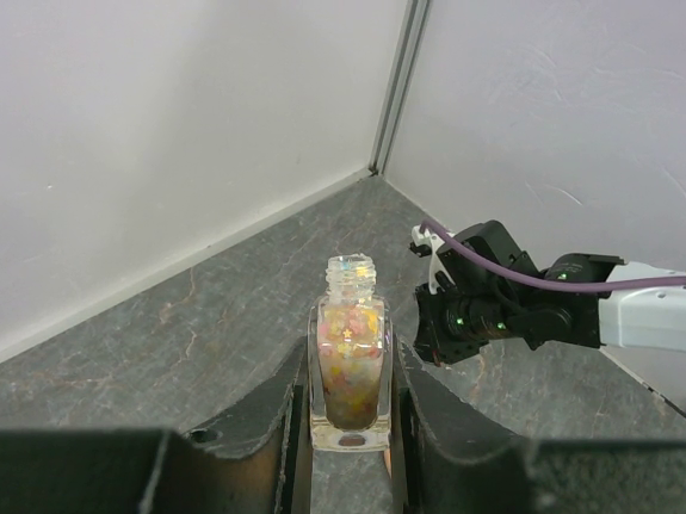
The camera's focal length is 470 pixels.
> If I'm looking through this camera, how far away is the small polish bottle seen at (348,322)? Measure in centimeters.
11.2 centimeters.
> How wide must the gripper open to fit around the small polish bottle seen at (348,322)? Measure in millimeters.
20 millimeters.
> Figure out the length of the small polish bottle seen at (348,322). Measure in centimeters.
4.9 centimeters.
